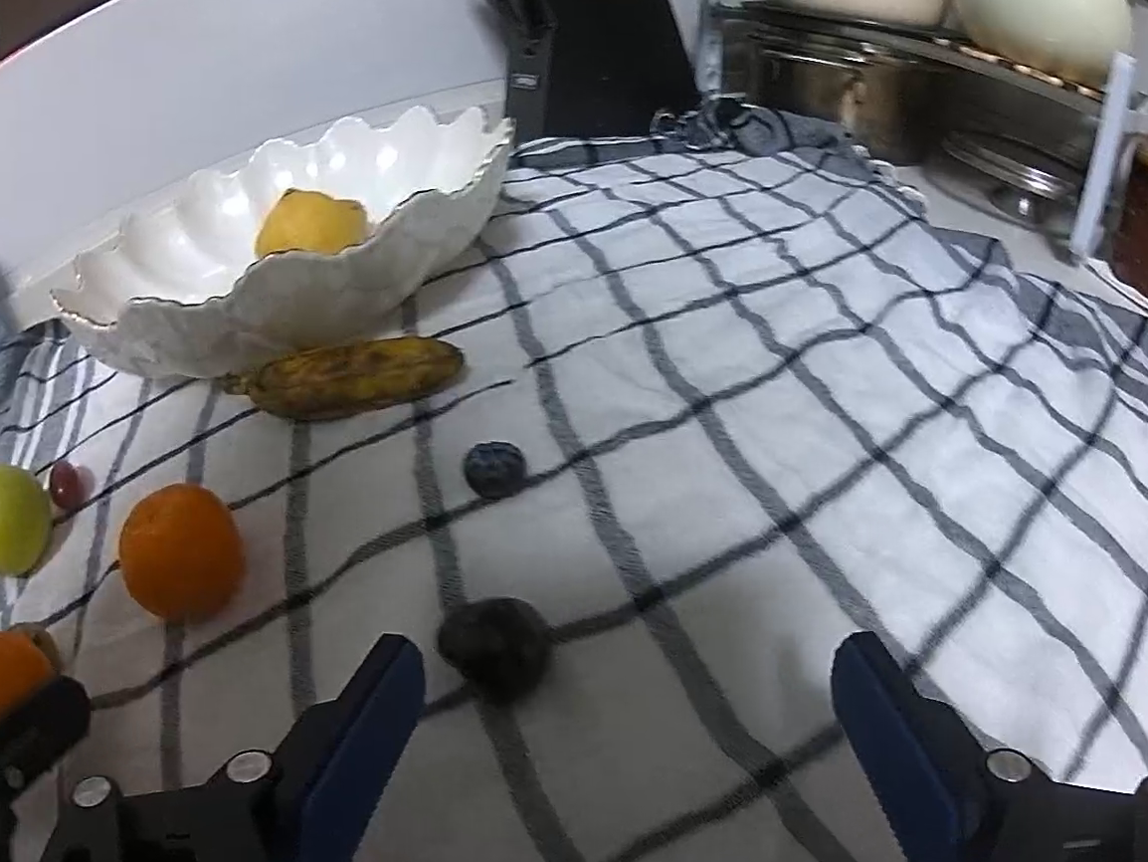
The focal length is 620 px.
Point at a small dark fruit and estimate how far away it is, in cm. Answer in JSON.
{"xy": [498, 642], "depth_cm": 14.3}
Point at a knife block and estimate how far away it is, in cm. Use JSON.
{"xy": [598, 59], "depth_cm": 40.6}
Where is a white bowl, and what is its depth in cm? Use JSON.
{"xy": [150, 327], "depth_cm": 18.6}
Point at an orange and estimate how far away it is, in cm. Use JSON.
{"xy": [183, 561], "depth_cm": 14.8}
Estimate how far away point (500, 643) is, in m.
0.143
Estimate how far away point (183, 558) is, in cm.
14.8
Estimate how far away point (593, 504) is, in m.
0.197
